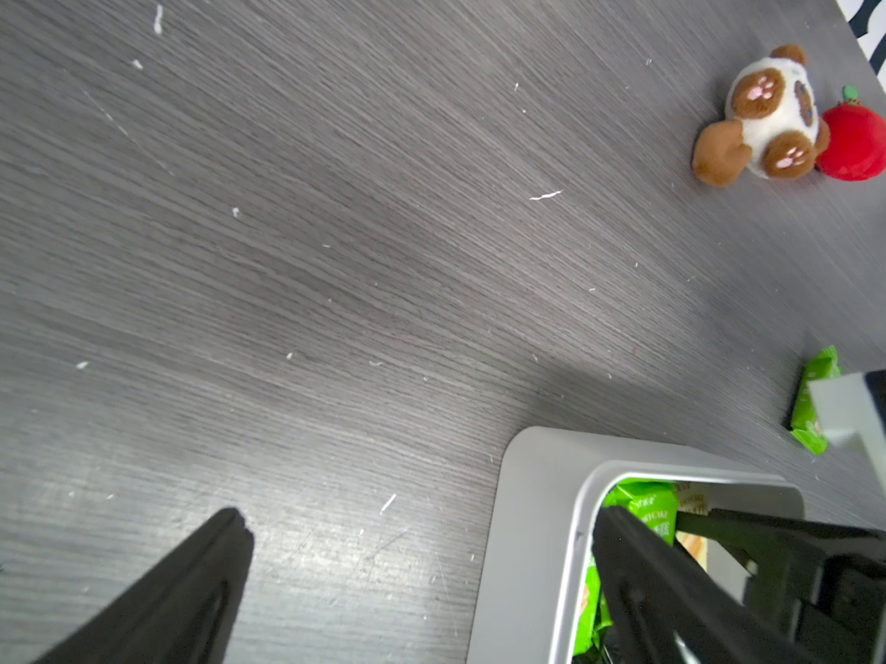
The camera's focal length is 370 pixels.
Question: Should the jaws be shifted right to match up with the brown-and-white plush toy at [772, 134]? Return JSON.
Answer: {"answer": true}

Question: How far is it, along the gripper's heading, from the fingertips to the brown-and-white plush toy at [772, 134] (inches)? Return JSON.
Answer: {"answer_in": 8.5}

